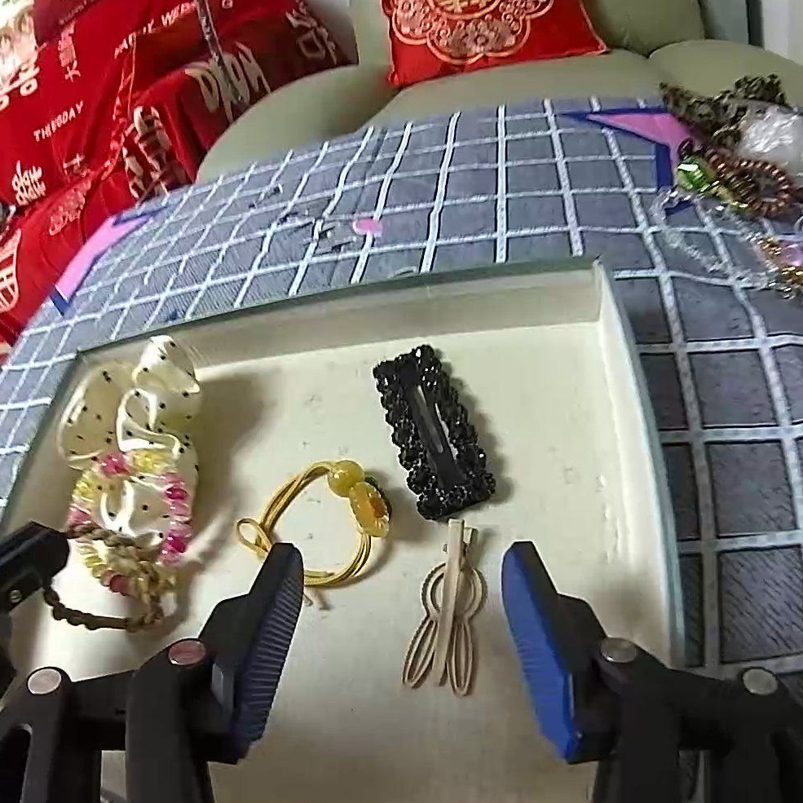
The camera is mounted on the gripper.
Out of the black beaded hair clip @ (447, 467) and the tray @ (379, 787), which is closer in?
Should be the tray.

